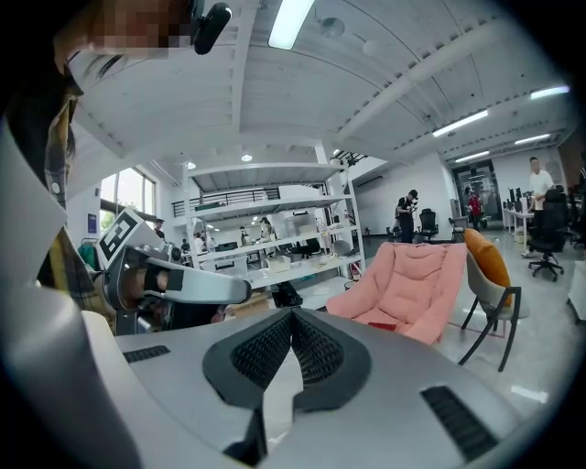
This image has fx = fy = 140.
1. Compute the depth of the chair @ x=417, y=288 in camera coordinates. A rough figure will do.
67 centimeters
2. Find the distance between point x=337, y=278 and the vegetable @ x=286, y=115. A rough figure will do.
I don't see any vegetable in this image.
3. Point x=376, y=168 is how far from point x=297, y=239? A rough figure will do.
402 centimeters
